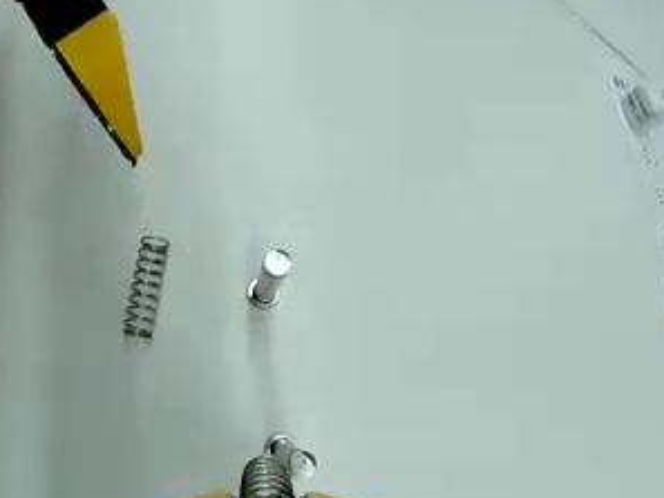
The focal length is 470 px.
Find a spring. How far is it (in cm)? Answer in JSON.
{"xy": [150, 269], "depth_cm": 23.9}
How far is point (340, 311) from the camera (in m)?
0.251
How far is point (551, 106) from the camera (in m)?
0.318
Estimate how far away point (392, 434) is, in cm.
23.7
